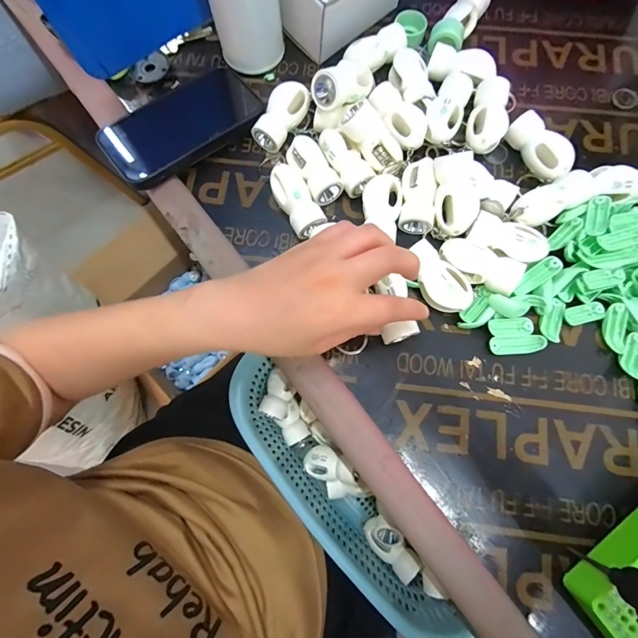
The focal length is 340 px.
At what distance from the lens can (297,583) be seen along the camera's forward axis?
300 mm

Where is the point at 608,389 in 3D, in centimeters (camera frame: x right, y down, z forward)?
(24.0, 5.9, 28.5)

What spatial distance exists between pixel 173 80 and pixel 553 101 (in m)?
0.393

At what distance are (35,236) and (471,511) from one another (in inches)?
52.87

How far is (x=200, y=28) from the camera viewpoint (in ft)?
1.188

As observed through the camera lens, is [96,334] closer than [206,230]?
Yes

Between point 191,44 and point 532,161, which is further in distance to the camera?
point 191,44

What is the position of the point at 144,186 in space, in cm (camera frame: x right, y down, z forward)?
(-15.8, -12.0, 31.2)

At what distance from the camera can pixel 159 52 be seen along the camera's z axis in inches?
14.12

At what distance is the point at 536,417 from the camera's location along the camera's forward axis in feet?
0.921

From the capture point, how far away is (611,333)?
0.290 meters

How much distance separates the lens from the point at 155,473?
0.322m

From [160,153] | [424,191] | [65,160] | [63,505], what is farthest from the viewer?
[65,160]

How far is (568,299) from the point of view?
0.292 metres

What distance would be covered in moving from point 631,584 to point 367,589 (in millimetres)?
207

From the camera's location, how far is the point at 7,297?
41.8cm

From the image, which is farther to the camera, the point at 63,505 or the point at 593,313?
the point at 593,313

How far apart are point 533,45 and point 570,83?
5.8 centimetres

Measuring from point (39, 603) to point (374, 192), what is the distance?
1.146 ft

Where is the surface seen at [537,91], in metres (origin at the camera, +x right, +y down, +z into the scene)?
(0.225, -0.234, 0.354)

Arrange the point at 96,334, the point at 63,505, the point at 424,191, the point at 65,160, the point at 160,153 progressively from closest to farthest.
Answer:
the point at 63,505
the point at 96,334
the point at 424,191
the point at 160,153
the point at 65,160

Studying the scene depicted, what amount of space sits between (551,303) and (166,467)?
1.240ft

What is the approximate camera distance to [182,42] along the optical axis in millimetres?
367
